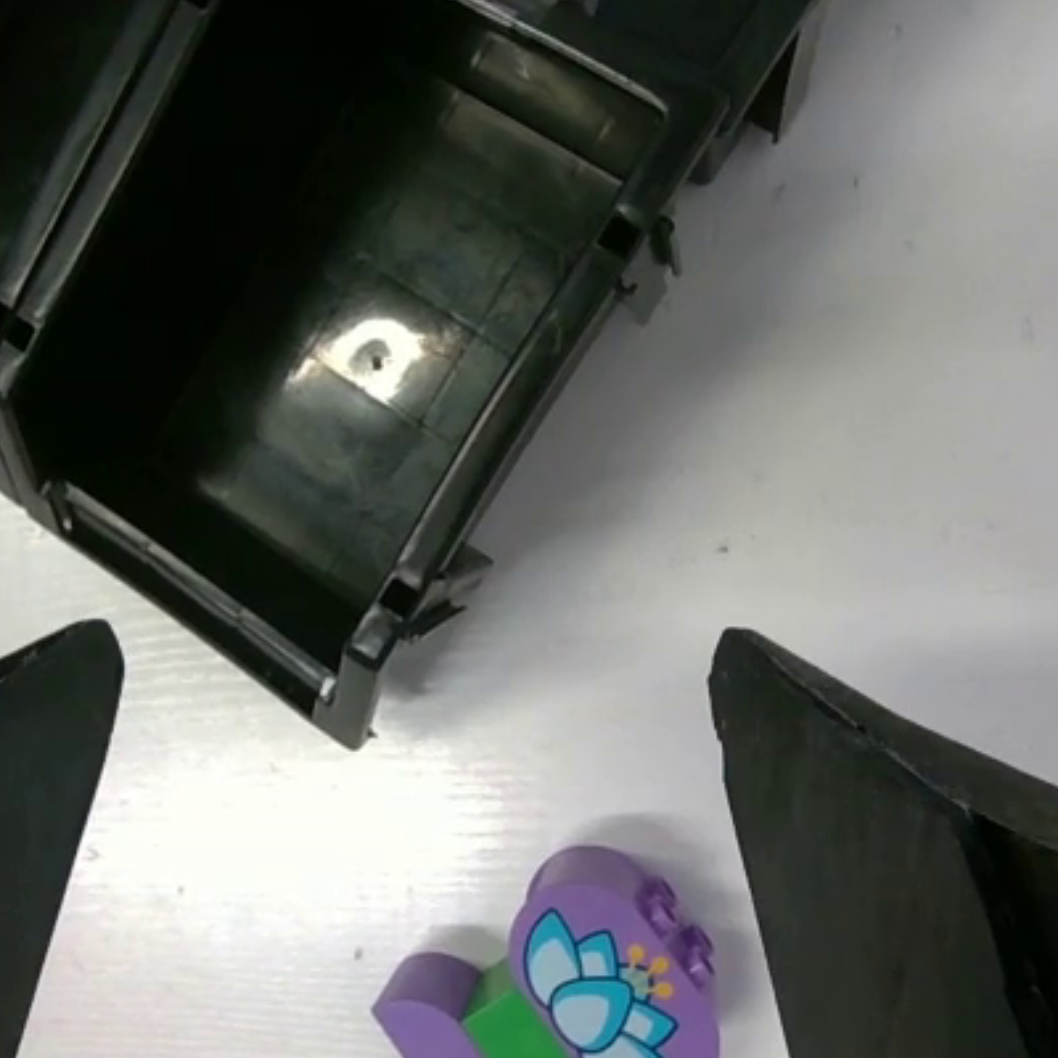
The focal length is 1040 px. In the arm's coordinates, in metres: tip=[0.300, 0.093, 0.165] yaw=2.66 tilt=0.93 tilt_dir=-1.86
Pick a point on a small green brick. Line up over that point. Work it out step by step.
Small green brick: pixel (517, 1043)
Going straight down, the gripper lands at: (568, 603)
Gap right in the image: about -0.010 m
Gap up in the image: about -0.115 m
Image right, in the arm's axes = (cos(yaw), sin(yaw)) = (cos(2.66), sin(2.66)) = (-0.886, 0.463)
Image up, in the arm's axes = (-sin(yaw), cos(yaw)) = (-0.463, -0.886)
Move = gap right * image right + gap up * image up = -0.010 * (-0.886, 0.463) + (-0.115) * (-0.463, -0.886) = (0.062, 0.097) m
New position = tip + move = (0.300, 0.093) + (0.062, 0.097) = (0.362, 0.190) m
Distance to move = sqrt(0.062^2 + 0.097^2) = 0.115 m
Lined up before the move (within 0.02 m)? 0.115 >= 0.02, so no
